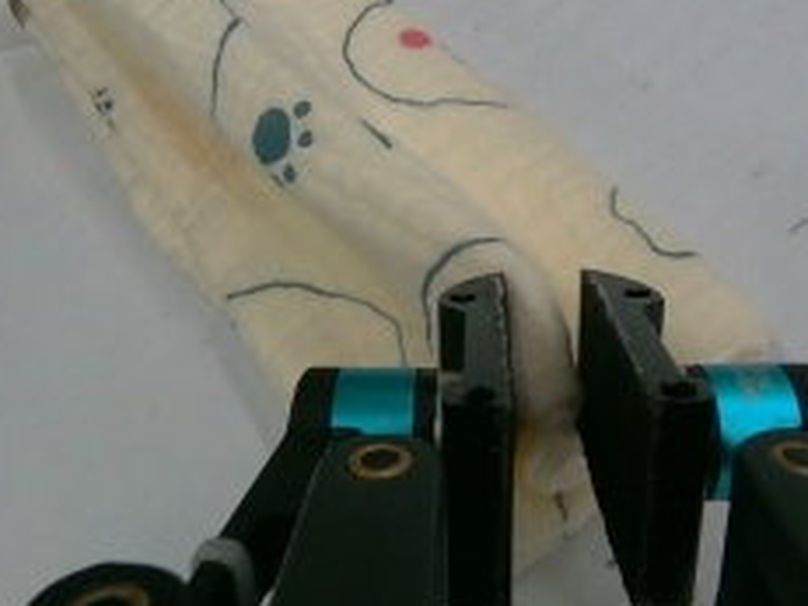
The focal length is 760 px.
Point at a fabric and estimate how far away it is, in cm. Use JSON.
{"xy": [344, 180], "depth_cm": 13.1}
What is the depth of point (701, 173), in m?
0.154
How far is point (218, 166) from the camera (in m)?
0.174
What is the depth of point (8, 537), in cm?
15.4
